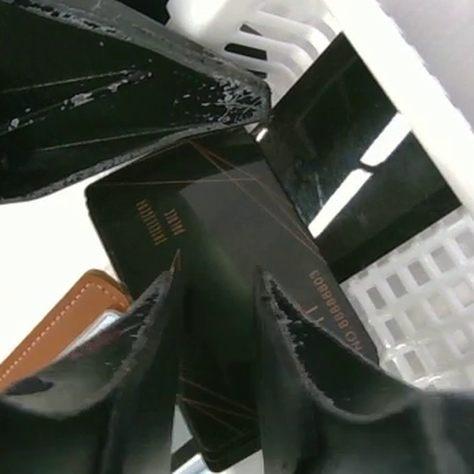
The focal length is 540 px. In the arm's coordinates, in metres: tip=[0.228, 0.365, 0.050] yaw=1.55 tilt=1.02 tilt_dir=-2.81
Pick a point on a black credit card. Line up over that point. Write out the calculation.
Black credit card: at (217, 246)
Going straight down, the gripper lands at: (217, 282)
Gap right in the image ≈ 0.000 m
Gap up in the image ≈ 0.010 m
Image right, in the arm's axes = (cos(yaw), sin(yaw)) = (cos(1.55), sin(1.55)) = (0.021, 1.000)
Image up, in the arm's axes = (-sin(yaw), cos(yaw)) = (-1.000, 0.021)
Move = gap right * image right + gap up * image up = 0.000 * (0.021, 1.000) + 0.010 * (-1.000, 0.021) = (-0.010, 0.000) m
Target = tip + move = (0.228, 0.365) + (-0.010, 0.000) = (0.218, 0.365) m
Length of the move = sqrt((-0.010)^2 + 0.000^2) = 0.010 m
Lined up to begin with (within 0.02 m)? 0.010 < 0.02, so yes
